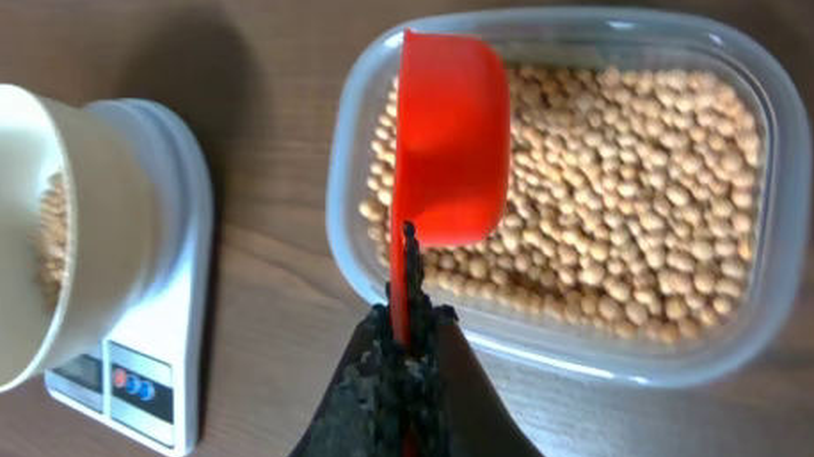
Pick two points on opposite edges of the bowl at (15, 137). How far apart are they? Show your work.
Actual size ≈ 15.7 cm
Edges: (3, 389), (60, 103)
Apparent size = √((60 - 3)² + (389 - 103)²) = 292 px
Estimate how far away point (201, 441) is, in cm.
36.5
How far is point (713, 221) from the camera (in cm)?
18.4
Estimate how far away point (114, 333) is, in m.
0.381
